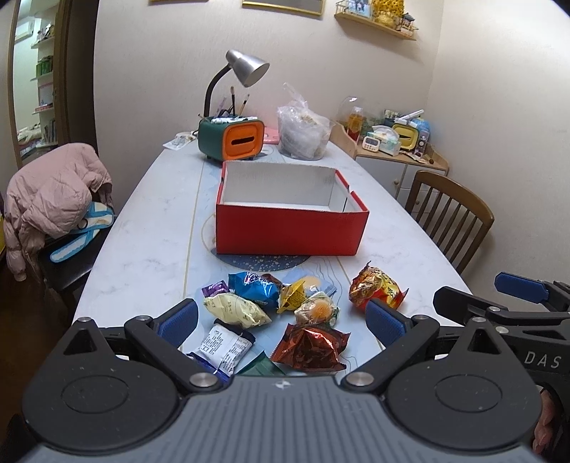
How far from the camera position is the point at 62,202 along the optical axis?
0.740 m

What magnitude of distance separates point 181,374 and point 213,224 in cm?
52.5

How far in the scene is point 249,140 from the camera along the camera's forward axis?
2.804 feet

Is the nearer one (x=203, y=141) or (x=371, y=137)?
(x=203, y=141)

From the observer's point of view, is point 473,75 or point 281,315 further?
point 473,75

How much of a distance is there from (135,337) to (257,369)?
0.865 ft

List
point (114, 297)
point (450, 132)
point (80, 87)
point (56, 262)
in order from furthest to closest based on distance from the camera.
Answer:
point (80, 87)
point (450, 132)
point (56, 262)
point (114, 297)

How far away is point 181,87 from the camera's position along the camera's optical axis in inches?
41.91

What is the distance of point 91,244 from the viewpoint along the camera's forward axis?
0.865 m

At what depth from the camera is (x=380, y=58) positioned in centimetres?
111.8

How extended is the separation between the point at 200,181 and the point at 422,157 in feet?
3.701

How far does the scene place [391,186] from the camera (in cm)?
120.4

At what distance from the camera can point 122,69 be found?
3.045ft

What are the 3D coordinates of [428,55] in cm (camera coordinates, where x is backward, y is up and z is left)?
(-110.9, 106.4, -85.4)

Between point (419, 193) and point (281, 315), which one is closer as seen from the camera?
point (281, 315)

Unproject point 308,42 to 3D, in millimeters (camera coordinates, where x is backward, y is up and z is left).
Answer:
(-1037, 943, -129)

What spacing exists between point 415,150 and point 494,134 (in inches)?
18.65

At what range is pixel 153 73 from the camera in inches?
38.90

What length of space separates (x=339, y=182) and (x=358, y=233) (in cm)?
16.5

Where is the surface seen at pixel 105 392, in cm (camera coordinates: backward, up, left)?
(-4.4, -3.6, 4.1)

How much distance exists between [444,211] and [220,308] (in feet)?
3.751

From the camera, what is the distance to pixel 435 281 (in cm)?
49.9

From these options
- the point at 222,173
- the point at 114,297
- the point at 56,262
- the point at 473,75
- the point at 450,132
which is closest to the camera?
the point at 114,297
